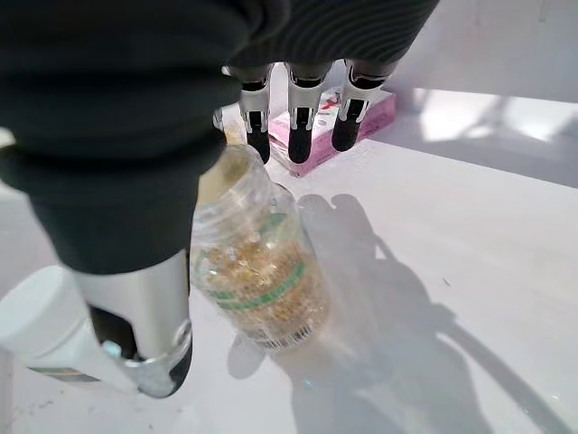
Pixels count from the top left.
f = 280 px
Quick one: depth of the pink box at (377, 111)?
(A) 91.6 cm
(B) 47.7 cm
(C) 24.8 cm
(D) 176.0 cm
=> C
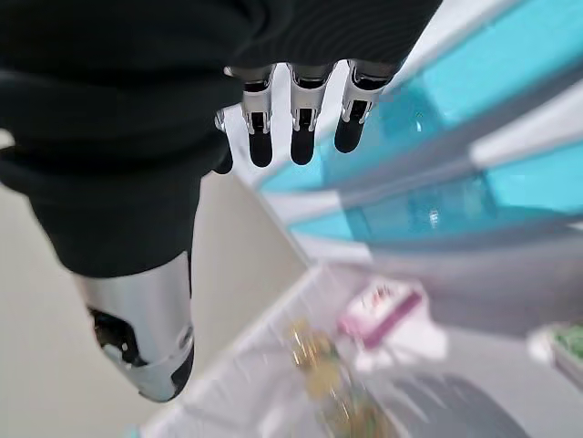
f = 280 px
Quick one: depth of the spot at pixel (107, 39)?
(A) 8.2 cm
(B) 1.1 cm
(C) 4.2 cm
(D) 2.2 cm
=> C
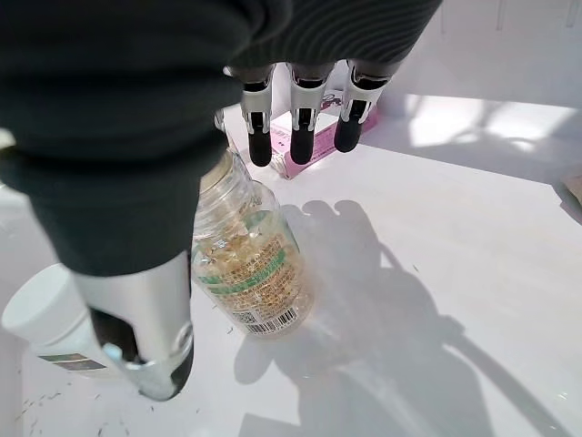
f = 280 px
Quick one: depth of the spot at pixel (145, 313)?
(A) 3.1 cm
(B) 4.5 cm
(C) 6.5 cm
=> C
